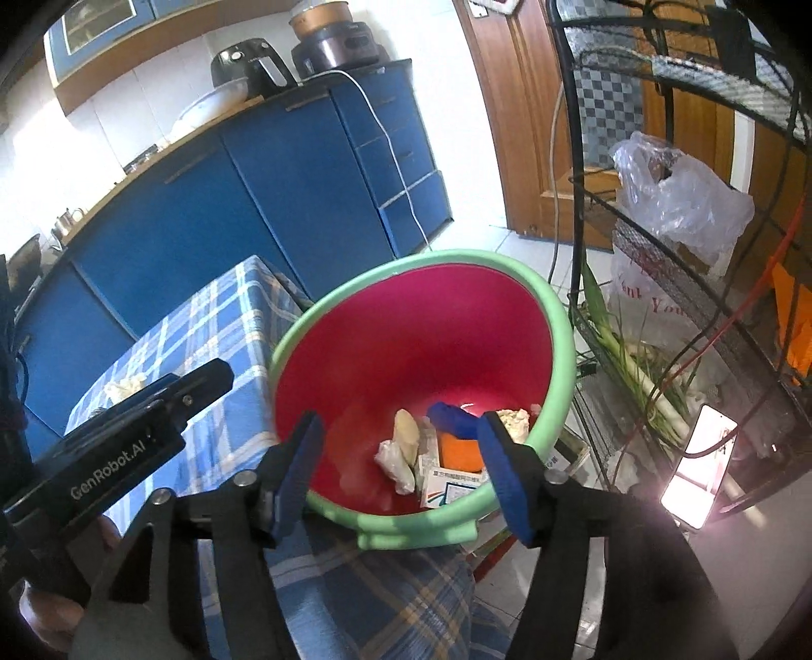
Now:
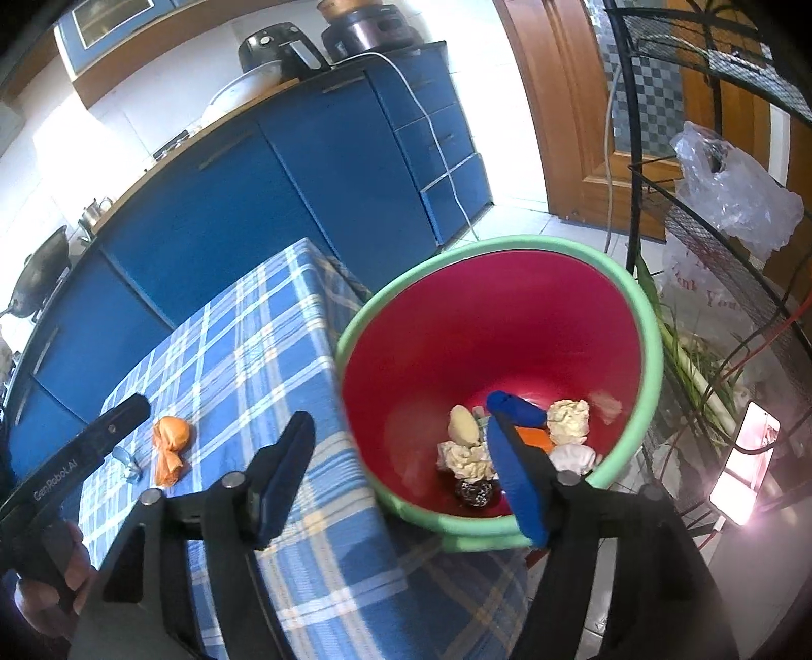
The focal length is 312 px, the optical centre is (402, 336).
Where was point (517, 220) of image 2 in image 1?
[475, 236]
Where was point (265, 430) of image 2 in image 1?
[205, 433]
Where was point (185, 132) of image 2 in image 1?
[155, 146]
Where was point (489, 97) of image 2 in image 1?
[451, 114]
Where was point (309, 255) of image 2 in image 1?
[256, 272]
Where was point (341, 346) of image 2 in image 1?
[276, 356]
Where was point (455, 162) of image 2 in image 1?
[415, 179]
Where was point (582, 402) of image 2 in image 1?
[522, 412]
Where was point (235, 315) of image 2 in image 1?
[188, 328]
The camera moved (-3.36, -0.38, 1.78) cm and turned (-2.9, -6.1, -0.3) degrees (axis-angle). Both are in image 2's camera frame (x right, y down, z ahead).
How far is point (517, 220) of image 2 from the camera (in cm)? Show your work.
In image 1: (475, 236)
Lens distortion: too large to triangulate
Depth by eye ≈ 116.9 cm
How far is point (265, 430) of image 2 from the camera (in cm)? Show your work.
In image 1: (205, 433)
Lens distortion: too large to triangulate
Depth by eye ≈ 20.1 cm
